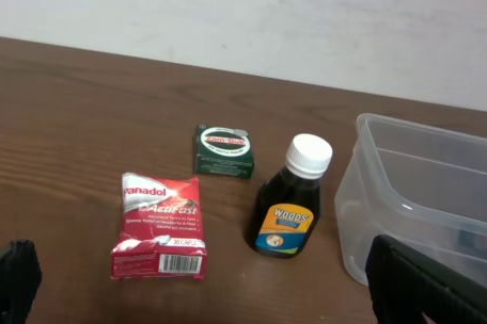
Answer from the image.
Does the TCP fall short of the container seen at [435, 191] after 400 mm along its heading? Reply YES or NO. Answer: NO
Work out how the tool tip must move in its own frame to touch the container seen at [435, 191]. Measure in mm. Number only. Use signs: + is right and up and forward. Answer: (+255, -145, +231)
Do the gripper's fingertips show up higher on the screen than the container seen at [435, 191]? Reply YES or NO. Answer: NO
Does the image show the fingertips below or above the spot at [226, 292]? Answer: above
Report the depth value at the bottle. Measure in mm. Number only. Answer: 267
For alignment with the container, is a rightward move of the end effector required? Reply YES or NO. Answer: YES
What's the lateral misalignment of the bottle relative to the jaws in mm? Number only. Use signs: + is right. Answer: +70
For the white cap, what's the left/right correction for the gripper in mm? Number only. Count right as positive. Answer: +80
